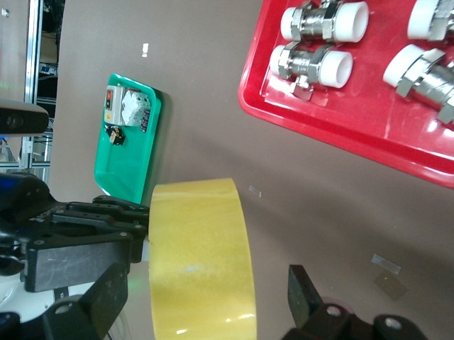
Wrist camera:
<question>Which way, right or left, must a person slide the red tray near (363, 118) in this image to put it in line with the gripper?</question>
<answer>left</answer>
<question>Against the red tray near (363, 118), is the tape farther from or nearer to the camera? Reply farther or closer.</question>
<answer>closer</answer>
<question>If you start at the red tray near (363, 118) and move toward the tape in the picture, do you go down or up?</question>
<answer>down</answer>
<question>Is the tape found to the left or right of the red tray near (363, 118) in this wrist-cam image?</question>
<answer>left</answer>
